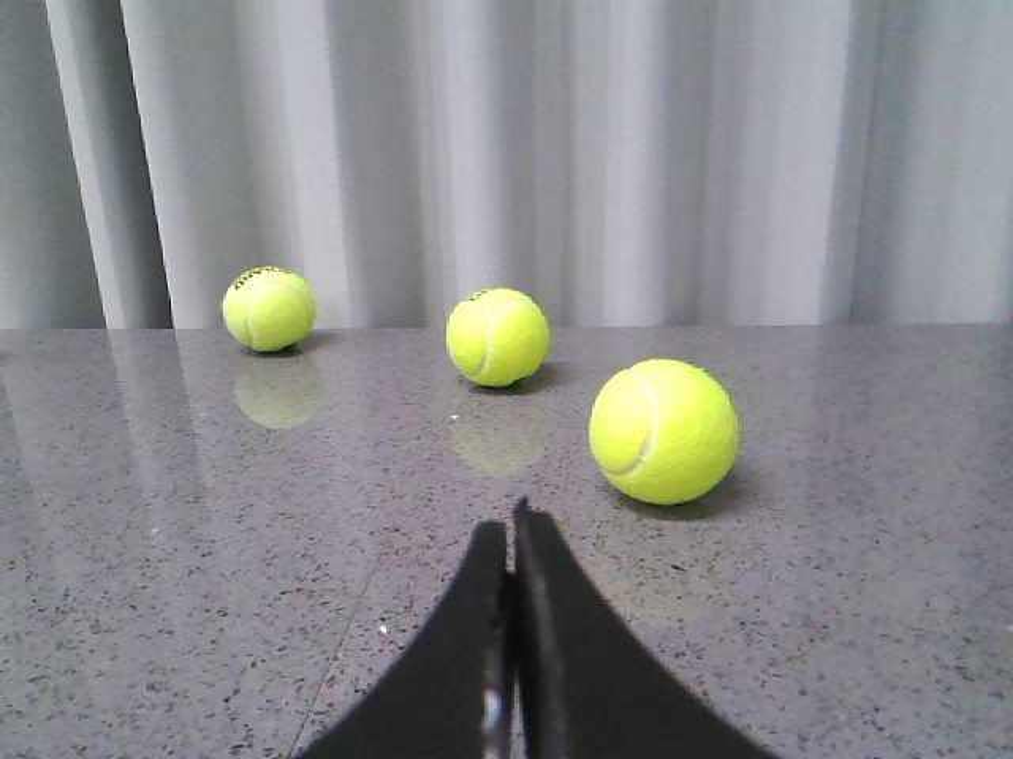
need width of the yellow-green Wilson ball at (662, 430)
Use cm.
Answer: roughly 6.5cm
